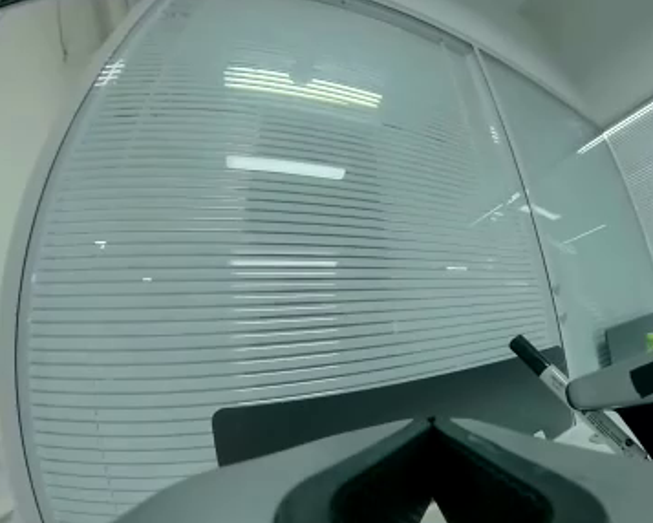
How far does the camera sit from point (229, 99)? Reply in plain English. Point (229, 99) sits about 61.5 cm away.
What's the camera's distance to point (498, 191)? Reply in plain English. About 70.6 cm.
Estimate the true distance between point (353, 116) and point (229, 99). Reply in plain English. It comes to 29.6 cm.
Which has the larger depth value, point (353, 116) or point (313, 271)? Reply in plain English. The farther one is point (353, 116).
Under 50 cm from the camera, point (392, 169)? no
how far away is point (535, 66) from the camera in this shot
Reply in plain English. The depth is 115.0 cm.
